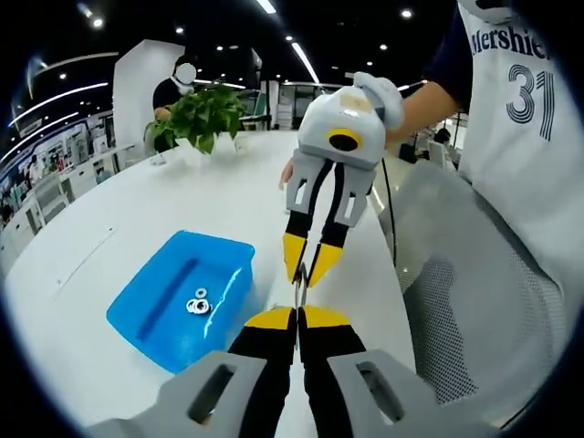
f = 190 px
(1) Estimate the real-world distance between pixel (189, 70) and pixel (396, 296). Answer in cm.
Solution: 187.4 cm
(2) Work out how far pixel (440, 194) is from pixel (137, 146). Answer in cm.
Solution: 318.2 cm
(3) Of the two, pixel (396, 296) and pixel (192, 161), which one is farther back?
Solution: pixel (192, 161)
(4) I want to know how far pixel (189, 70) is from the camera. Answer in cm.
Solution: 104.3 cm
